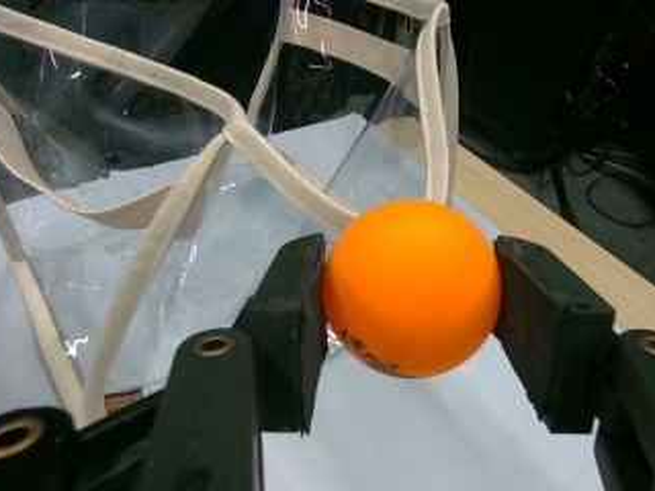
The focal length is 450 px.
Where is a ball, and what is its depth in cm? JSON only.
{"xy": [412, 289], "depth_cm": 7.3}
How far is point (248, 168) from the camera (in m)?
0.439
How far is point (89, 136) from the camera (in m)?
0.316
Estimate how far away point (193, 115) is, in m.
0.360
